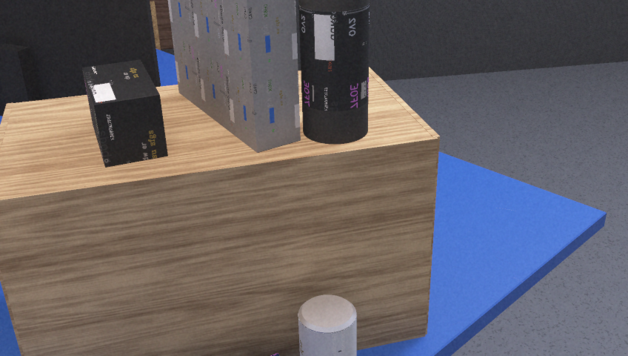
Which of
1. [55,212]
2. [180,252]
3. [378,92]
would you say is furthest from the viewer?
[378,92]

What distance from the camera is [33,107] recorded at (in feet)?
3.04

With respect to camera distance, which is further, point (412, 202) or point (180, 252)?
point (412, 202)

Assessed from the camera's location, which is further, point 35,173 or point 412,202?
point 412,202

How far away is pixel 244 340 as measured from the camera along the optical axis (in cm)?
87.4

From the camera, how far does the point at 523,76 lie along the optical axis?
401.8 centimetres

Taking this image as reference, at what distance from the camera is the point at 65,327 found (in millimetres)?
799

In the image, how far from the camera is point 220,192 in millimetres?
773

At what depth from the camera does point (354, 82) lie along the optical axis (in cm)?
77.8

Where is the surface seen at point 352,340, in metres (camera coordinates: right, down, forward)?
(0.043, 0.182, 0.806)

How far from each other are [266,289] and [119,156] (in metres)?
0.23

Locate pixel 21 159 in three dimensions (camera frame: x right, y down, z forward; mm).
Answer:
(-322, -20, 791)

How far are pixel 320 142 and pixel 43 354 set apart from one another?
1.289 ft

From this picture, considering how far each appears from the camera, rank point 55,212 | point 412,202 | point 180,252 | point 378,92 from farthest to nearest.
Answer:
point 378,92
point 412,202
point 180,252
point 55,212

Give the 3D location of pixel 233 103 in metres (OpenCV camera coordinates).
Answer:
(-0.091, -0.084, 0.809)

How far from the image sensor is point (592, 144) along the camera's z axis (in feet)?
10.58

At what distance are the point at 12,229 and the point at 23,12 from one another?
1.816ft

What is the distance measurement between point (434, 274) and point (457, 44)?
10.147 ft

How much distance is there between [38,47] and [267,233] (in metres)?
0.60

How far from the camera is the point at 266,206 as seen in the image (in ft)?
2.61

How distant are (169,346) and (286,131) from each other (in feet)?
0.95

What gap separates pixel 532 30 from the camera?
4.00 meters
